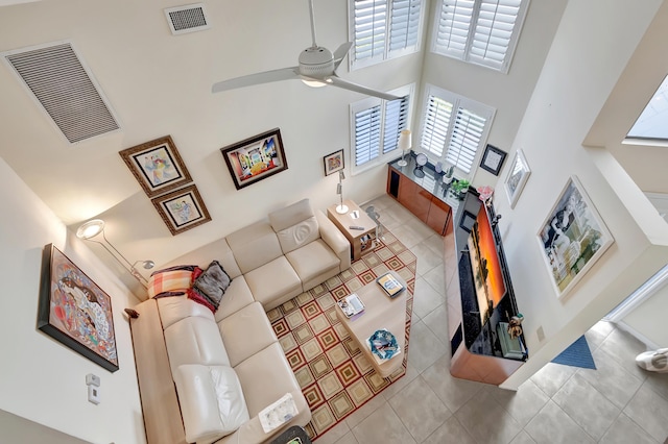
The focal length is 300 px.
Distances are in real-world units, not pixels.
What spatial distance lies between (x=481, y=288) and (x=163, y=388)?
11.2 ft

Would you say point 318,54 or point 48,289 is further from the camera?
point 48,289

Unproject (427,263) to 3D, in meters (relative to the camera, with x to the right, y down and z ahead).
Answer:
(1.47, 0.65, 4.68)

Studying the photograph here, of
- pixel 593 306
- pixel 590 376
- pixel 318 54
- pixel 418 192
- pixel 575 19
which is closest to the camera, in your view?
pixel 318 54

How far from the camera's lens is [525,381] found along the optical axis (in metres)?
3.41

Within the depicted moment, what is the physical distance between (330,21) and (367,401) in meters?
4.30

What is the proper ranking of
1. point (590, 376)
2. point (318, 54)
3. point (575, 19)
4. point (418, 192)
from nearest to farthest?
point (318, 54) → point (575, 19) → point (590, 376) → point (418, 192)

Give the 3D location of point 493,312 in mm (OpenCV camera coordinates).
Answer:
(1572, 892, 2949)

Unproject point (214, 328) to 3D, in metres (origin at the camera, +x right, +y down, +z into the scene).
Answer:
(-1.39, 1.24, 3.46)

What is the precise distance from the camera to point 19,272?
1.97 meters

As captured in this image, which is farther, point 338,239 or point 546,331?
point 338,239

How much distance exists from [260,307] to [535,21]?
4.42 meters

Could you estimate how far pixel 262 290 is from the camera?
3986 mm

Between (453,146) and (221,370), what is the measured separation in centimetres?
438

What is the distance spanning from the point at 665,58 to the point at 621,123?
0.44 metres

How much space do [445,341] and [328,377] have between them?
1542 millimetres

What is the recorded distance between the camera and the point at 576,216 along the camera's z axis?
7.64 ft

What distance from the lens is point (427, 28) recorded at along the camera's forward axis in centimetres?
414

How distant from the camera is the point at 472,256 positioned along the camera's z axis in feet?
12.2

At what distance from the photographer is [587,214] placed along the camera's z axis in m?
2.21

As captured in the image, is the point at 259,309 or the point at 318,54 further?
the point at 259,309

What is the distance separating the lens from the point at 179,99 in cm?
294

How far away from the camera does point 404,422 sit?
10.5 feet
